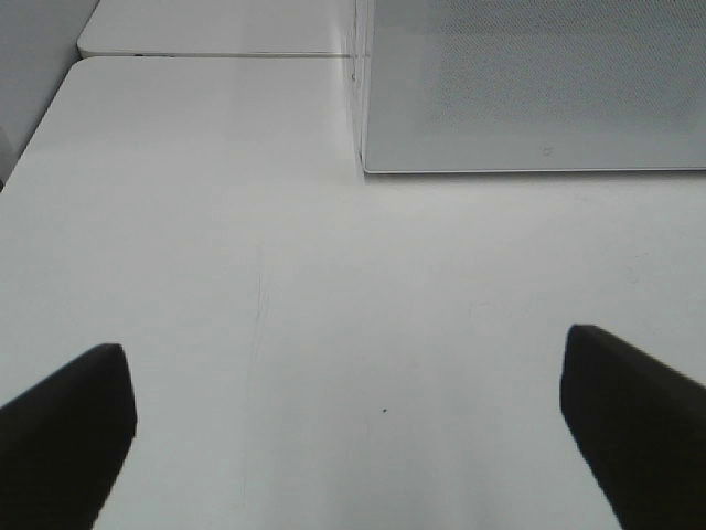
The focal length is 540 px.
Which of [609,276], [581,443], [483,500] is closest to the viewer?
[581,443]

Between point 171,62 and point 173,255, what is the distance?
1.107 feet

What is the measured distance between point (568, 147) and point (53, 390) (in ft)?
1.638

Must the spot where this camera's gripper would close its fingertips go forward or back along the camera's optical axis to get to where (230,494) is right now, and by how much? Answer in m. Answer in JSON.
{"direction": "forward", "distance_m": 0.220}

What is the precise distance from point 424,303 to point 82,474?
1.186ft

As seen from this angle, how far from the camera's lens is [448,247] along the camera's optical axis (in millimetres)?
485

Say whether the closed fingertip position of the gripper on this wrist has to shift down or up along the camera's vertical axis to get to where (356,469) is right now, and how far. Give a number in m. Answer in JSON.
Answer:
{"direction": "down", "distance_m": 0.115}

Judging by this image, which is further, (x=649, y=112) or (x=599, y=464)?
(x=649, y=112)

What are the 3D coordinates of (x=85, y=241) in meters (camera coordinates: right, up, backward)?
(-0.235, 0.000, -0.486)

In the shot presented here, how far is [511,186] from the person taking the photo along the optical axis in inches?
21.37

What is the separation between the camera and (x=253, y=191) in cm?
53.5

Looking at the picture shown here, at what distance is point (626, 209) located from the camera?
522mm

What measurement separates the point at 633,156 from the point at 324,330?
13.43 inches

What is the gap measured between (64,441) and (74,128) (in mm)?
587

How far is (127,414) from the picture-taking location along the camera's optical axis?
0.388 feet

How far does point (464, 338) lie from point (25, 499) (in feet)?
1.204

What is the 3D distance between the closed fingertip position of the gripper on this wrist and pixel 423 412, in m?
0.278

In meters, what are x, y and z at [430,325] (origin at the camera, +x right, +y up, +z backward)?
(0.063, -0.066, -0.429)

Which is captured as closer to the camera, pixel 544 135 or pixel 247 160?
pixel 544 135

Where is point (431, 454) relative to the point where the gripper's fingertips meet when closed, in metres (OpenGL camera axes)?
(0.053, -0.108, -0.239)

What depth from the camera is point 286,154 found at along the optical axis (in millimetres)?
576

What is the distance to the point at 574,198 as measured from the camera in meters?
0.531

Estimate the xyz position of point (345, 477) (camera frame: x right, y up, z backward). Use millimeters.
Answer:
(-3, -150, -349)

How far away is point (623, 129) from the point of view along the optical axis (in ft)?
1.637

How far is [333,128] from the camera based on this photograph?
608mm

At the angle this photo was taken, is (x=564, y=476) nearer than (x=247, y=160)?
Yes

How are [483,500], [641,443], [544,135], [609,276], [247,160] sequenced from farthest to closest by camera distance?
[247,160] → [544,135] → [609,276] → [483,500] → [641,443]
